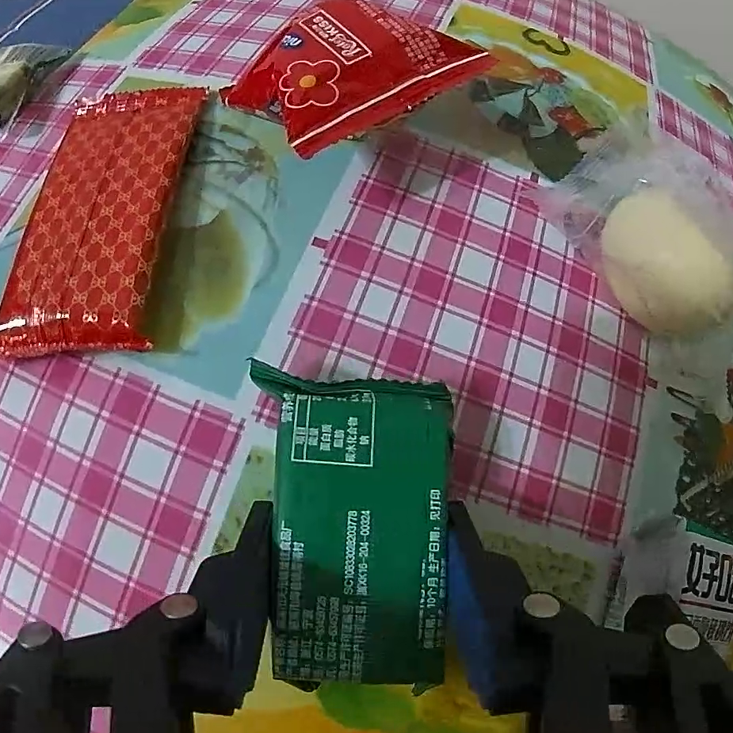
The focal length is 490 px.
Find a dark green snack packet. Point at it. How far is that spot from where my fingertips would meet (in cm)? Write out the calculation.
Where the fingertips would meet: pixel (352, 516), depth ≈ 13.1 cm
Dark green snack packet: pixel (362, 448), depth ≈ 10.8 cm
Forward = object depth - fingertip depth = 10.8 - 13.1 = -2.3 cm
Right of the fingertips ≈ 0.2 cm
Down from the fingertips ≈ -2.2 cm
Distance = √(forward² + right² + down²) = √((-2.3)² + 0.2² + (-2.2)²) = 3.2 cm
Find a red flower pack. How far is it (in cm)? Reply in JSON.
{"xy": [349, 66], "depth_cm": 12.1}
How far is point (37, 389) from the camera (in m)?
0.13
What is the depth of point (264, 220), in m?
0.15
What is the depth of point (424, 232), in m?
0.16
